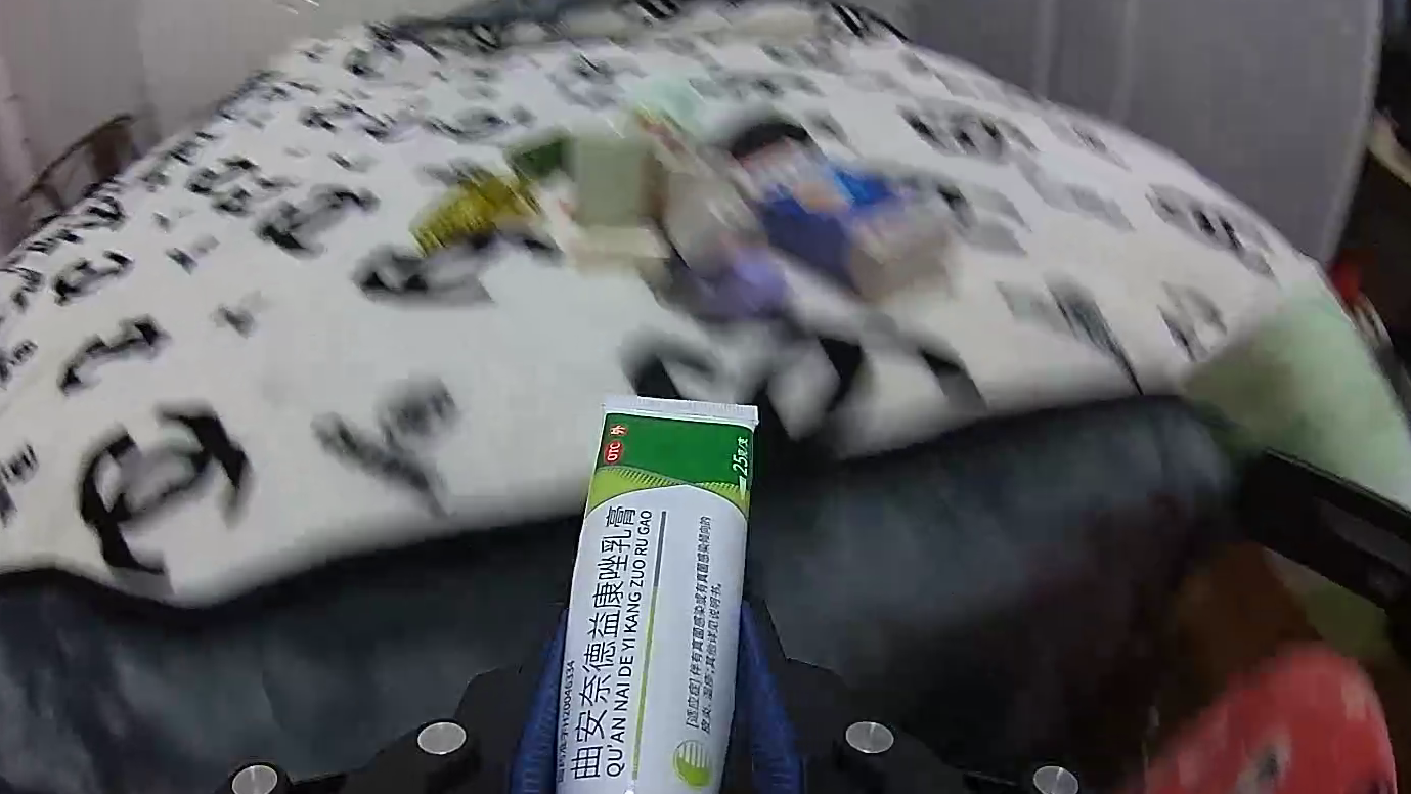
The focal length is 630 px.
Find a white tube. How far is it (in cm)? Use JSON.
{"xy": [645, 699], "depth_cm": 9.2}
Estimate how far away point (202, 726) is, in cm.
15.4
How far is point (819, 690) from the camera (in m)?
0.091
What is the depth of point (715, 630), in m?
0.104
